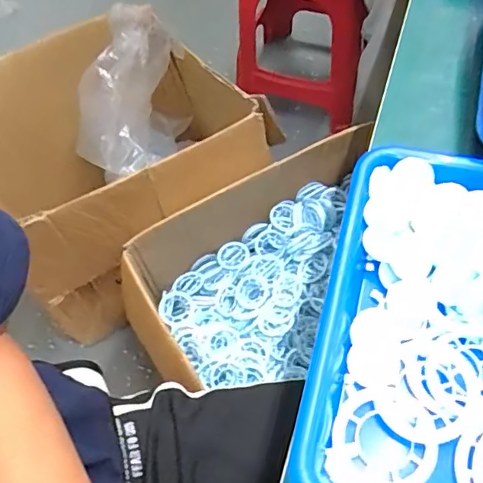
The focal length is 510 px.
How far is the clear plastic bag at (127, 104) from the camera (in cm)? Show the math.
Edge pixels: (118, 3), (113, 182)
Physical size ≈ 34.5 cm
Apparent size = √((118 − 113)² + (182 − 3)²) = 179 px
Distance from the camera = focal length × physical size / apparent size = 510 × 34.5 / 179 = 98.3 cm
